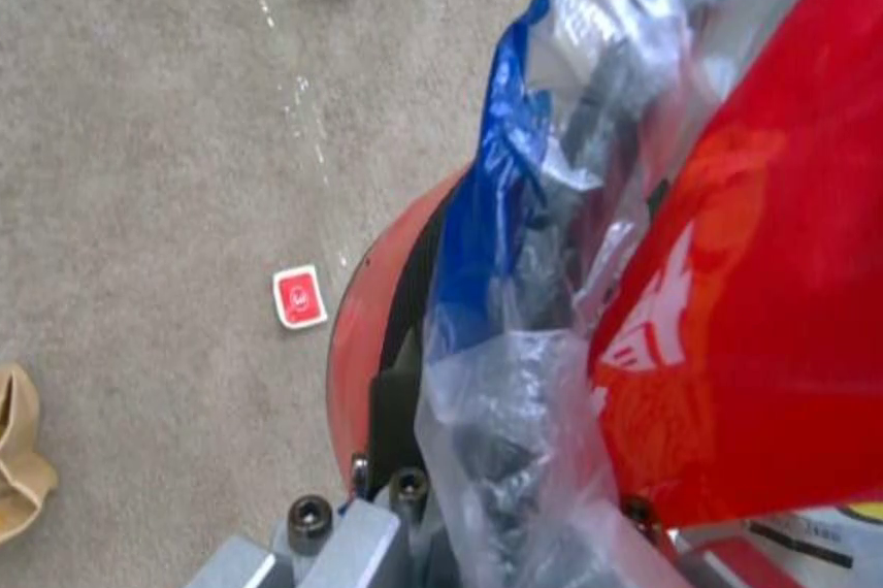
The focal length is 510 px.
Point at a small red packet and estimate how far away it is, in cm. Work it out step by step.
Location: (298, 296)
Endpoints: (275, 304), (320, 292)
Size in the image = √((320 - 275)² + (304 - 292)²) = 47 px
Physical size ≈ 4.8 cm
Depth = focal length × physical size / size in the image = 510 × 4.8 / 47 = 52.1 cm
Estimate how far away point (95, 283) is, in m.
0.458
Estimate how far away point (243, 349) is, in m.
0.496
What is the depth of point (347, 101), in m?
0.606
